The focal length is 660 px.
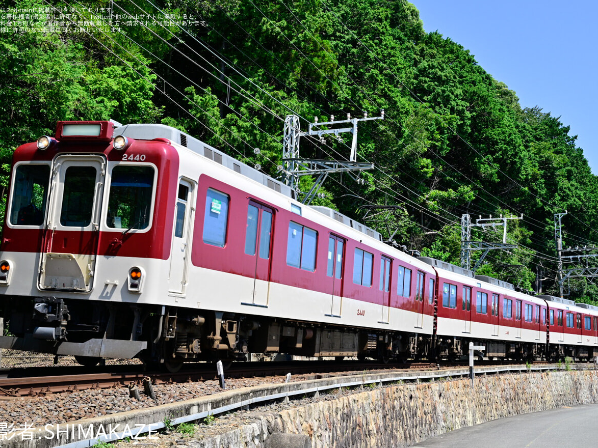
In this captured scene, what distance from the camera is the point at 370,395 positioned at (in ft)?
39.3

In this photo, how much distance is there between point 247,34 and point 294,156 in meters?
12.0

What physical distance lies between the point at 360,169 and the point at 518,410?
10884mm

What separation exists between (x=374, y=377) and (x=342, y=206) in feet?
76.1

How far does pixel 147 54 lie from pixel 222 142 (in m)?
5.32

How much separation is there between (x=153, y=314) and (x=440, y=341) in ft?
49.7

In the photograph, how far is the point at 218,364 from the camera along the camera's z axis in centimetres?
883

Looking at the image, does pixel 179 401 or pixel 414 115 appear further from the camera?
pixel 414 115

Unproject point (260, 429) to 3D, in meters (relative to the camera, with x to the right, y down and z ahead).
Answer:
(-0.43, 2.28, 7.26)

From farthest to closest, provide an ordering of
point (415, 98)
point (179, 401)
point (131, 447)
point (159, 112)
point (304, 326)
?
point (415, 98), point (159, 112), point (304, 326), point (179, 401), point (131, 447)

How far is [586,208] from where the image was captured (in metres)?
59.1

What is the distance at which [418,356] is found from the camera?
69.2 ft

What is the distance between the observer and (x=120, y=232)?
8546 mm

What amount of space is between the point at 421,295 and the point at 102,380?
510 inches

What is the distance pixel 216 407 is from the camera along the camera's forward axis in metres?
7.08

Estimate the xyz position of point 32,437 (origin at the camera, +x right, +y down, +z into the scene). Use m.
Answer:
(-1.77, 1.42, 4.37)

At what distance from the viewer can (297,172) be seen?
64.8 feet

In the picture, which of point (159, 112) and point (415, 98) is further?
point (415, 98)

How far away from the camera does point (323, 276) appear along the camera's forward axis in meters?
13.3

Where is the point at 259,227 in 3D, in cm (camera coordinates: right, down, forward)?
(-65, 5, 1080)

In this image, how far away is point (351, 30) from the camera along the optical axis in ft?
127

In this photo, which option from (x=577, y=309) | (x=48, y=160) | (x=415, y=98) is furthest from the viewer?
(x=415, y=98)
